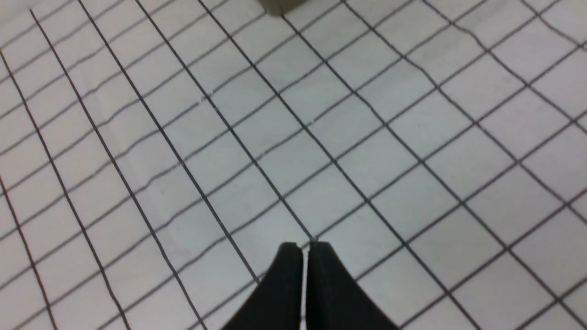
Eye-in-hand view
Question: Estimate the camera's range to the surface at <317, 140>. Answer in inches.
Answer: ~13 in

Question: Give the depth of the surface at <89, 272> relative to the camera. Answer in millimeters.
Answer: ~323 mm

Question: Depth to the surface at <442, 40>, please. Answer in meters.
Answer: ~0.35 m

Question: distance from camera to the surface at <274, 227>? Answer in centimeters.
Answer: ~31 cm

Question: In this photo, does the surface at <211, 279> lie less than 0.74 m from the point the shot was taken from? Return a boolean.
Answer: true

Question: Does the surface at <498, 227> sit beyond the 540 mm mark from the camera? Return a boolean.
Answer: false

